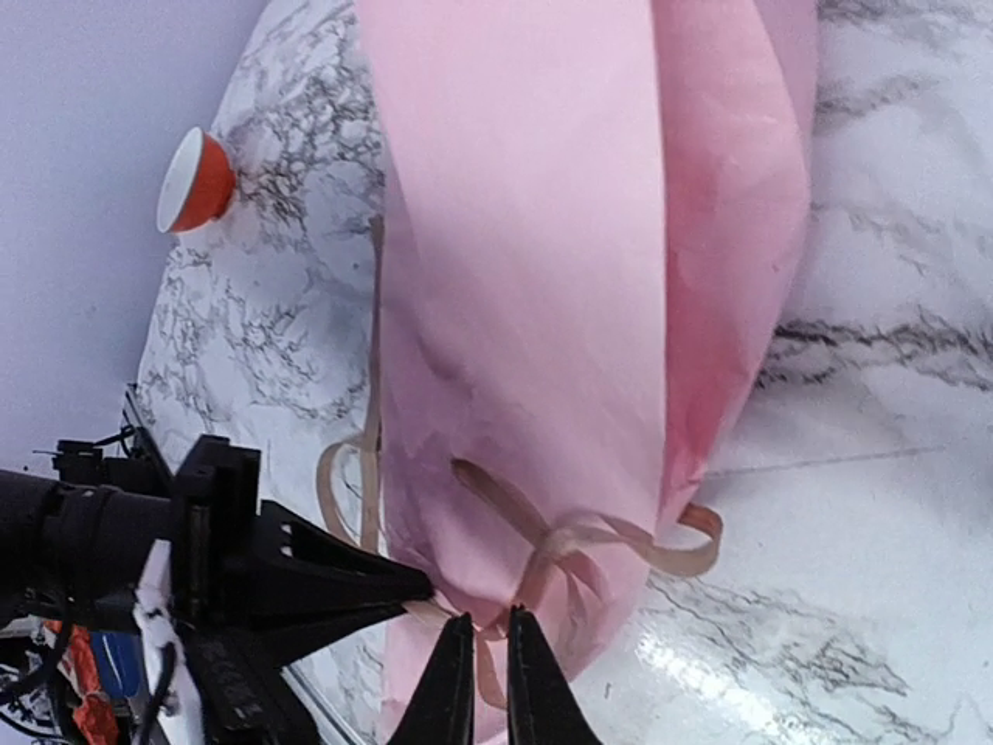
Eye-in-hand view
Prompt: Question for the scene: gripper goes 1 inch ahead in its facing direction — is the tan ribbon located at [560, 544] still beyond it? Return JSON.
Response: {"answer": true}

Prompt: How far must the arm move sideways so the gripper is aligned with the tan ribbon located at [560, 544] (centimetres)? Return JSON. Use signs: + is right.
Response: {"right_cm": 2.6}

